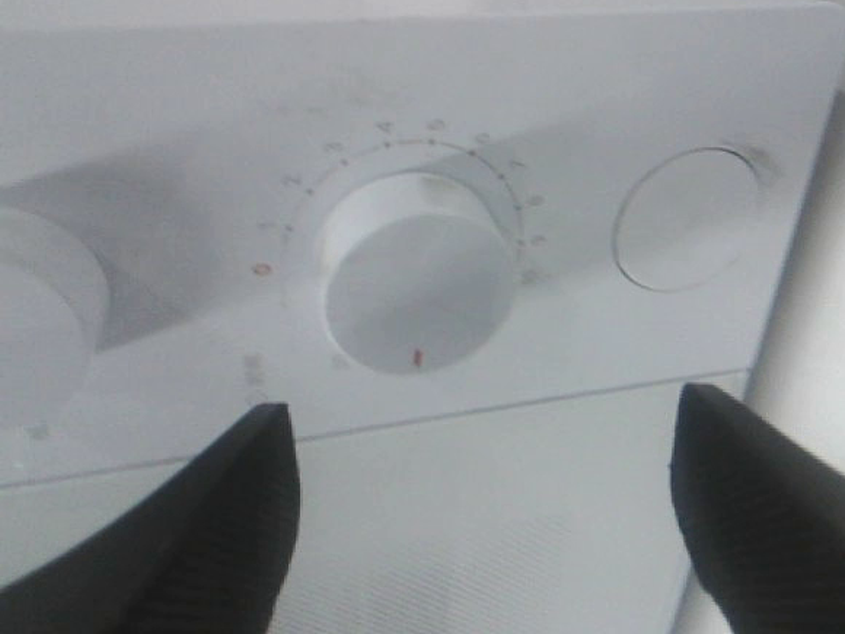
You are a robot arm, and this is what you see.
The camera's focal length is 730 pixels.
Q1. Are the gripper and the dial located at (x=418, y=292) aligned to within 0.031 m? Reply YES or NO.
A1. YES

